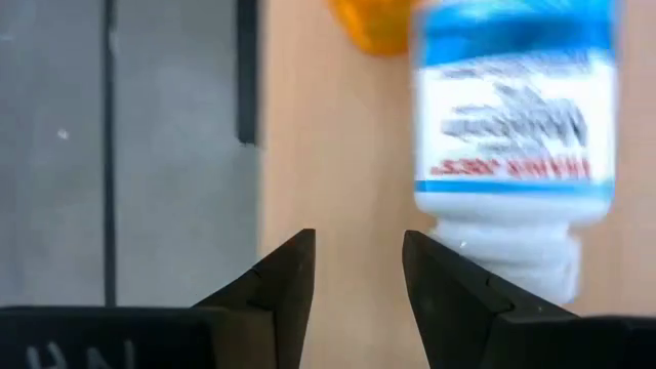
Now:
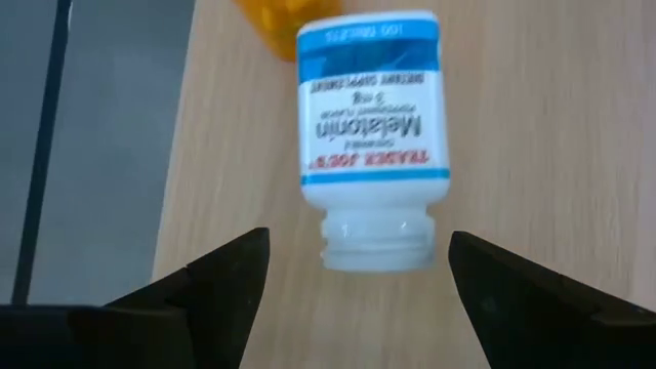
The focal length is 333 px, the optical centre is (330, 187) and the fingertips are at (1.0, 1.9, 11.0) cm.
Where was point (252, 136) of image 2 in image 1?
[346, 140]
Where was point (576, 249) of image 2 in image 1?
out of view
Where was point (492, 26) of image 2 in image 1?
out of view
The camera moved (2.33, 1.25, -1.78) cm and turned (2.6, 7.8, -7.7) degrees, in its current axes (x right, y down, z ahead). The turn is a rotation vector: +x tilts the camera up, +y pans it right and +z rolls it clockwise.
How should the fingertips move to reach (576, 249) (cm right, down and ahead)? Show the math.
In image 1: out of view, so can't triangulate
Depth ~ 13.3 cm
Right of the camera ~ 10.0 cm
Down from the camera ~ 2.5 cm
From the fingertips = (right, down, depth) - fingertips = (10.0, 2.5, 13.3) - (1.0, 1.9, 11.0) = (9.0, 0.6, 2.3) cm
Between the fingers? no
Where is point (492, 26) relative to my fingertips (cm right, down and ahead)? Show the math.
In image 1: out of view, so can't triangulate
Depth ~ 14.9 cm
Right of the camera = (x - centre x) * depth / focal length = (492 - 330) * 14.9 / 333 = 7.2 cm
Down from the camera = (y - centre y) * depth / focal length = (26 - 187) * 14.9 / 333 = -7.2 cm
From the fingertips = (right, down, depth) - fingertips = (7.2, -7.2, 14.9) - (1.0, 1.9, 11.0) = (6.2, -9.1, 3.9) cm
Between the fingers? no
